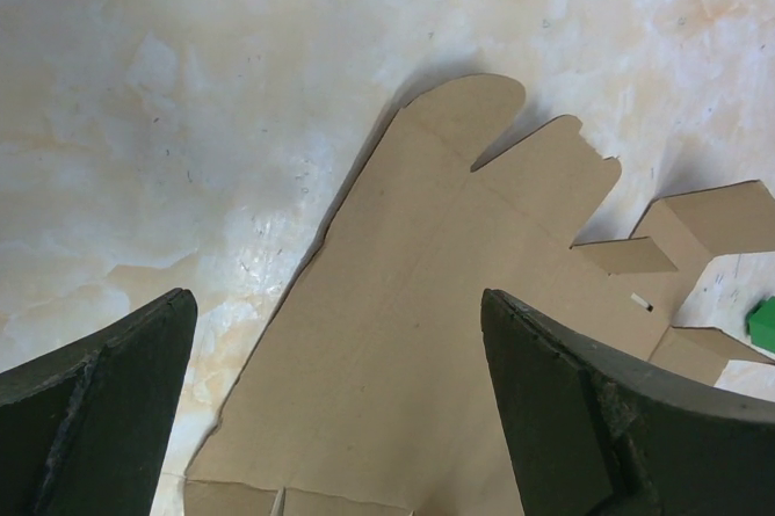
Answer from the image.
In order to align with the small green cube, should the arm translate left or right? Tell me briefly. Right, I think.
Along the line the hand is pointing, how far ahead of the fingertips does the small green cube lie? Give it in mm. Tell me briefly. Still 124mm.
